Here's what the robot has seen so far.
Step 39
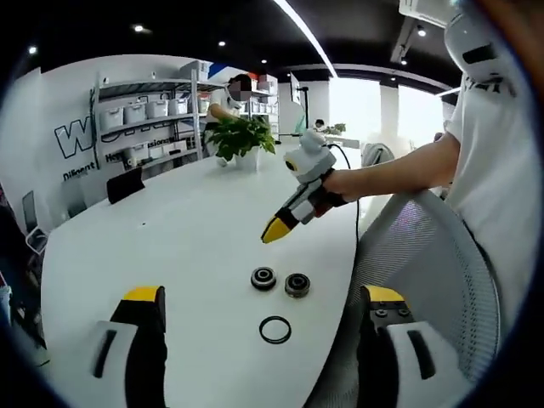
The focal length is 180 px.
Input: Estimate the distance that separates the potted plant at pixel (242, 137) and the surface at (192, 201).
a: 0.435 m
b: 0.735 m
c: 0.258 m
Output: a
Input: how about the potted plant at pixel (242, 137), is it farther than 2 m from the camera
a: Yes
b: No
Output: b
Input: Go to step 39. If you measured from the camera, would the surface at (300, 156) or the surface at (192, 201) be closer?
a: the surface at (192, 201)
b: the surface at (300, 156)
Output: b
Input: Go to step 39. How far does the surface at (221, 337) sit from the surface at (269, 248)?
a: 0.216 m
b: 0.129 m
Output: a
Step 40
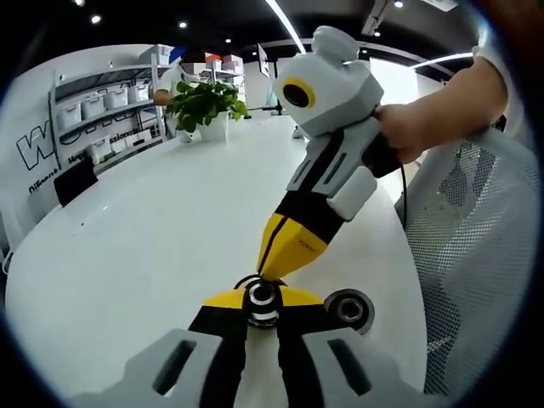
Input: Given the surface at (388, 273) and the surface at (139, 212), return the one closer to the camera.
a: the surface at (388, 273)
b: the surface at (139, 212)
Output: a
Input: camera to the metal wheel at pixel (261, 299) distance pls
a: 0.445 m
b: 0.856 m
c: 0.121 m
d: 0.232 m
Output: c
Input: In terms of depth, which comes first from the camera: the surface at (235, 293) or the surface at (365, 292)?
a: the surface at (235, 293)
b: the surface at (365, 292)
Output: a
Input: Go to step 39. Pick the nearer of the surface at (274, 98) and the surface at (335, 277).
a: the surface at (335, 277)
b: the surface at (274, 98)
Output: a
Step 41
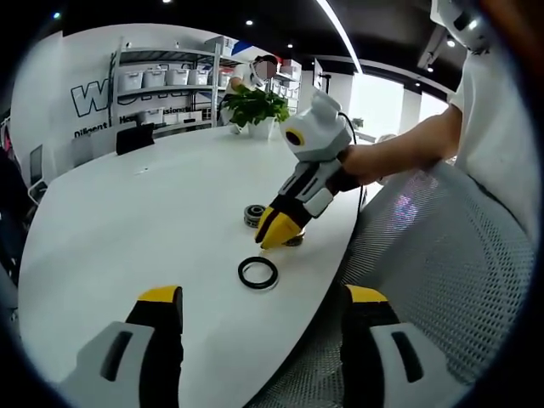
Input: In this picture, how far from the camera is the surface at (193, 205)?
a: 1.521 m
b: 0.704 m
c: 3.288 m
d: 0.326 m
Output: d
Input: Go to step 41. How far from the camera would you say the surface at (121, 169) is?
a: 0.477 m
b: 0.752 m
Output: a
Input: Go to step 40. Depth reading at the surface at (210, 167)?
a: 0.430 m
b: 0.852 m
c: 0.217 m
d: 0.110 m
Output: a
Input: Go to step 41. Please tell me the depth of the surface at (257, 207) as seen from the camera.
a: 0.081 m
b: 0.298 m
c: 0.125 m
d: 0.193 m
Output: b
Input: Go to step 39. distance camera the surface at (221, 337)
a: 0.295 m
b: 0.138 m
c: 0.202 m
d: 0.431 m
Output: c
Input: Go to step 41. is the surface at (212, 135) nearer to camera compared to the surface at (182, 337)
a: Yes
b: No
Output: b
